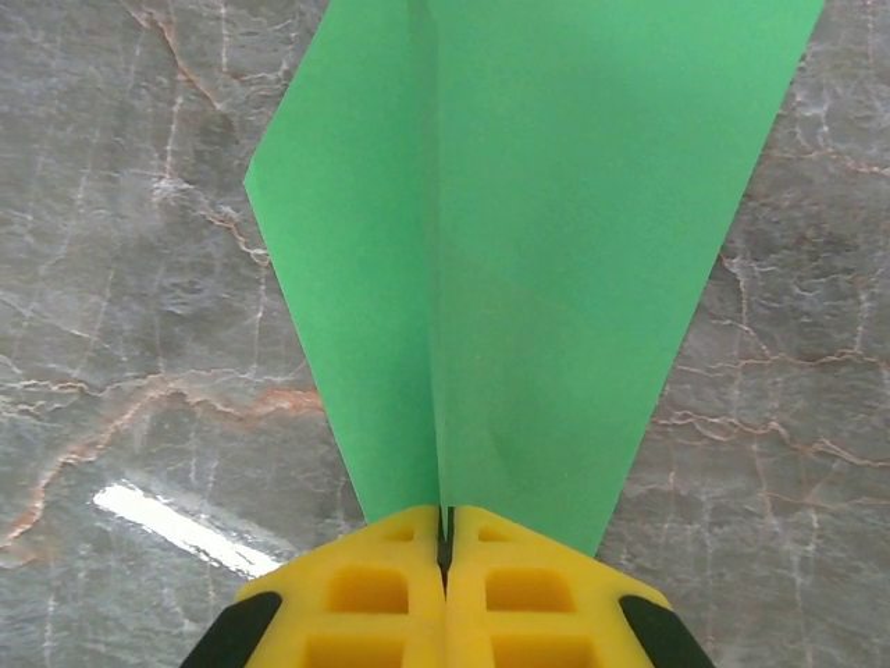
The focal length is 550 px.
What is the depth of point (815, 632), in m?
0.104
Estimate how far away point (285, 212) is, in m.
0.112
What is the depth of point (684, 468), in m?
0.107
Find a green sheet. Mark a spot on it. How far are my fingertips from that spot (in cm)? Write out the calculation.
Where the fingertips would meet: pixel (452, 534), depth ≈ 9.3 cm
Green sheet: pixel (495, 187), depth ≈ 11.0 cm
Forward = object depth - fingertip depth = 11.0 - 9.3 = 1.7 cm
Right of the fingertips ≈ 0.9 cm
Down from the fingertips ≈ -6.4 cm
Distance = sqrt(forward^2 + right^2 + down^2) = sqrt(1.7^2 + 0.9^2 + (-6.4)^2) = 6.7 cm
